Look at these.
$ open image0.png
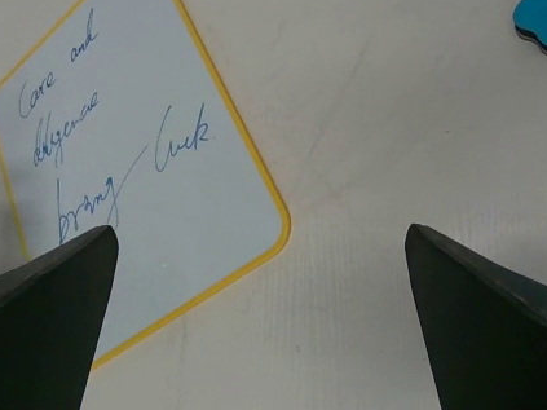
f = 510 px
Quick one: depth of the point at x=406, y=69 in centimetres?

Its depth is about 34.6cm.

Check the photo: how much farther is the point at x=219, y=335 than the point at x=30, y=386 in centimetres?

The point at x=219, y=335 is farther by 29.5cm.

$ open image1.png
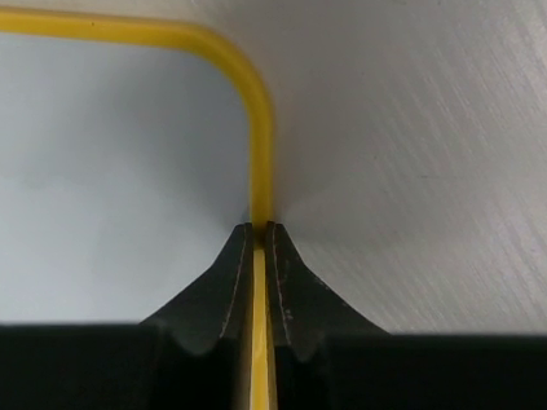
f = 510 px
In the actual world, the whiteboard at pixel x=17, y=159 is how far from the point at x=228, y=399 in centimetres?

Looks like 13.3cm.

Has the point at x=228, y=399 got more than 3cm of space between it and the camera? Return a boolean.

true

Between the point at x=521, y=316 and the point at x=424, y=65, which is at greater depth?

The point at x=521, y=316 is further away.

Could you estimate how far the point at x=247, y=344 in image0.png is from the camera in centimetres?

Around 38.0cm.

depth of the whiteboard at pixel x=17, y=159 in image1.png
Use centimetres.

Roughly 16.4cm.

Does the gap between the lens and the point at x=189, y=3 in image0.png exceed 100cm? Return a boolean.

false

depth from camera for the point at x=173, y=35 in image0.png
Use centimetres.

The depth is 45.4cm.

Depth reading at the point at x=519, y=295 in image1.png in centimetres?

Depth: 14.2cm.

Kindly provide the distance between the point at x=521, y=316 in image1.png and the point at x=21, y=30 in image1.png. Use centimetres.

approx 16.3cm

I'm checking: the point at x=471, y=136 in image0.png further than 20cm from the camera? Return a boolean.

true

